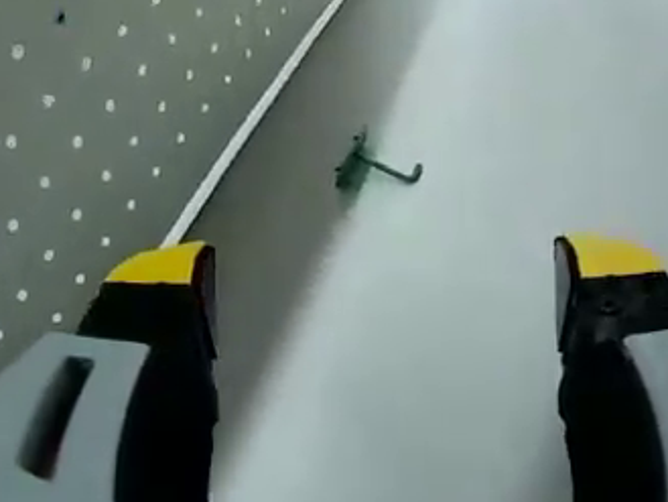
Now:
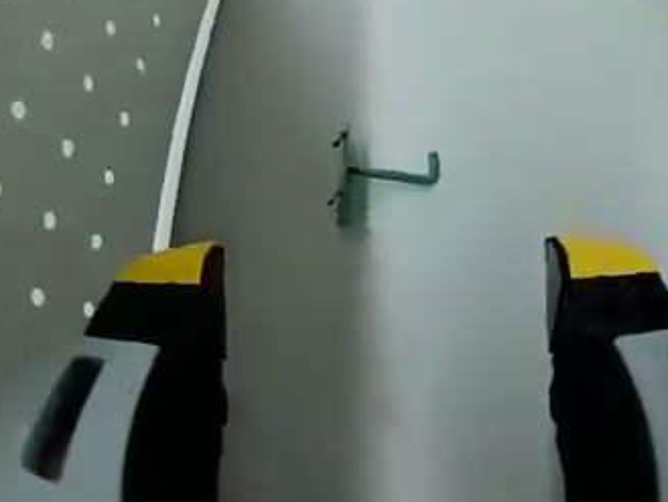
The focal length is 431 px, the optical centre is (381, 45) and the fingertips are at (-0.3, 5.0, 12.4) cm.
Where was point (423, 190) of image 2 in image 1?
[405, 184]
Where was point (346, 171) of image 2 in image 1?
[355, 155]
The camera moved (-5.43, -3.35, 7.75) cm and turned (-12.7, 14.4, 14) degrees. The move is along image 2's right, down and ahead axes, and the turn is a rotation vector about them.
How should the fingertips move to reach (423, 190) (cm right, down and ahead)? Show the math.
Same point in image 1: (405, 184)
Lens distortion: small
Corrected for the turn = (405, 184) rotated by (12.7, -14.4, -14) degrees = (318, 89)
Disparity in x = 318 - 423 = -105 px
Pixels from centre = 318 - 381 = -63 px
Depth = (focal length * move right - pixels from centre * move ahead) / disparity = (431 * (-5.43) - (-63) * 7.75) / (-105) = (-2340.33 - (-488.25)) / (-105) = -1852.08 / (-105) = 17.6 cm
Right of the camera ≈ 1.8 cm
Down from the camera ≈ 6.2 cm
Offset = (right, down, depth) - fingertips = (1.8, 6.2, 17.6) - (-0.3, 5.0, 12.4) = (2.1, 1.2, 5.2) cm
Is that point where the fingertips would close? no
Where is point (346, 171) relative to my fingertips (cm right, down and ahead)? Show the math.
Same point in image 1: (355, 155)
Lens distortion: small
Corrected for the turn = (355, 155) rotated by (12.7, -14.4, -14) degrees = (262, 76)
Disparity in y = 76 - 171 = -95 px
Pixels from centre = 76 - 45 = 31 px
Depth = (focal length * move down - pixels from centre * move ahead) / disparity = (431 * (-3.35) - 31 * 7.75) / (-95) = (-1443.85 - 240.25) / (-95) = -1684.1 / (-95) = 17.7 cm
Right of the camera = (x - centre x) * depth / focal length = (346 - 381) * 17.7 / 431 = -1.4 cm
Down from the camera = (y - centre y) * depth / focal length = (171 - 45) * 17.7 / 431 = 5.2 cm
Offset = (right, down, depth) - fingertips = (-1.4, 5.2, 17.7) - (-0.3, 5.0, 12.4) = (-1.1, 0.2, 5.3) cm
Is that point where the fingertips would close? no
